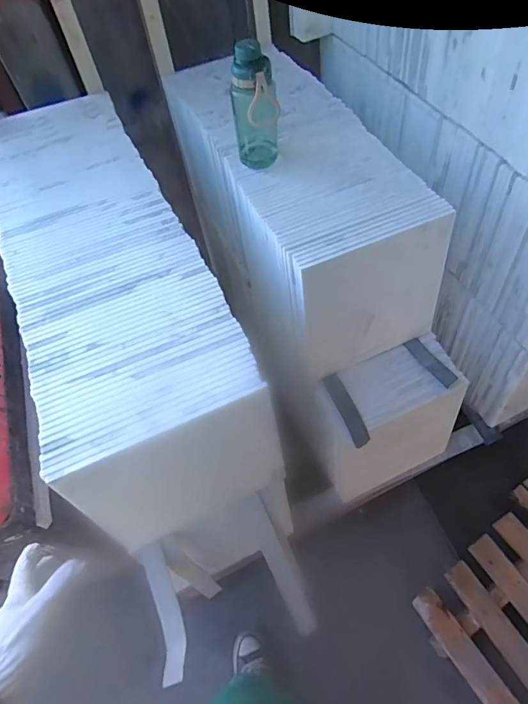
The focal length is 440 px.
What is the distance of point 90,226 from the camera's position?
0.78 meters

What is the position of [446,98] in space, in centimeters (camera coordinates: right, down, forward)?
(35.8, -49.8, 85.5)

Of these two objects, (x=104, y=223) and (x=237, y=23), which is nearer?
(x=104, y=223)

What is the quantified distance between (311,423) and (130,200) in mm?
586

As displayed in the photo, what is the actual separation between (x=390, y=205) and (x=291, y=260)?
0.20 metres

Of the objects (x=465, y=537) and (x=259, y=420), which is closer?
(x=259, y=420)

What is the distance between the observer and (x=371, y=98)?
1043 millimetres

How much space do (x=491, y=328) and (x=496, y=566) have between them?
23.22 inches

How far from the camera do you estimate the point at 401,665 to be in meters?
1.07

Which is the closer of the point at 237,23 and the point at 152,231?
the point at 152,231

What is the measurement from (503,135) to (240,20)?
81.7 centimetres

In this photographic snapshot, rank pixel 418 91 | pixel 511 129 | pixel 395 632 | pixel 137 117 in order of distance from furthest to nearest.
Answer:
pixel 137 117 > pixel 395 632 > pixel 418 91 > pixel 511 129

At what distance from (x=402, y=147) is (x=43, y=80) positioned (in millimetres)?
904

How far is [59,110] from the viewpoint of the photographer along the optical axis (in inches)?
40.22

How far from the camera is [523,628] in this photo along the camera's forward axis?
100.5 cm

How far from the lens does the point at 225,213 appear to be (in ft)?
3.44

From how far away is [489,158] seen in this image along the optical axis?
818mm

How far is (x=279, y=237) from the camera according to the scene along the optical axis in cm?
75.1

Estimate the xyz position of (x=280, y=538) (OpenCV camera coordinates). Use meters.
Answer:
(0.033, 0.363, 0.845)

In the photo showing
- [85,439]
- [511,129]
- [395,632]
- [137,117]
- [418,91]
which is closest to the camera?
[85,439]

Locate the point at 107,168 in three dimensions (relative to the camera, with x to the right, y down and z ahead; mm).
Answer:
(-312, -364, 865)

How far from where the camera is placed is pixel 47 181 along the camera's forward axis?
86.0 centimetres

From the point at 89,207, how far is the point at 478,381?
995 millimetres
